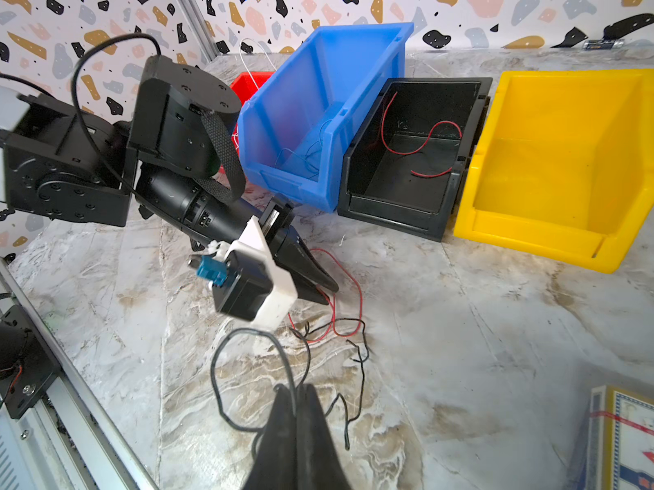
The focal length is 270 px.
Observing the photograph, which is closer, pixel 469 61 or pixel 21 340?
pixel 21 340

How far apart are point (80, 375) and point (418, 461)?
16.32 inches

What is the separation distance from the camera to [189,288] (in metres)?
0.367

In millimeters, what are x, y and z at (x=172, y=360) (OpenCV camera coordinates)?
(-191, 133, 319)

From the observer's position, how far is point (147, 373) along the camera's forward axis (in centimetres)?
31.7

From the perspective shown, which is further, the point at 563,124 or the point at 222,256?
the point at 563,124

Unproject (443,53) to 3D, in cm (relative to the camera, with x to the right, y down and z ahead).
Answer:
(20.3, -31.7, 51.0)

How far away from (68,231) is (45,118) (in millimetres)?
469

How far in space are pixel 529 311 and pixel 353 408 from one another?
18.1 cm

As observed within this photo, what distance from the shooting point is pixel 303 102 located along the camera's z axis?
442mm

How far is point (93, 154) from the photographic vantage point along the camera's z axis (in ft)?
0.596

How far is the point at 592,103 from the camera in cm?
31.3

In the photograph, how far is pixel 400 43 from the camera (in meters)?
0.350

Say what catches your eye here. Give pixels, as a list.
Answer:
- black cable (212, 372)

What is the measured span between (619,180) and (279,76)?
1.251 ft

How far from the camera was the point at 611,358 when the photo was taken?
0.246 metres

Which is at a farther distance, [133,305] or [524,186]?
[133,305]

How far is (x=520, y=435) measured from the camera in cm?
23.1
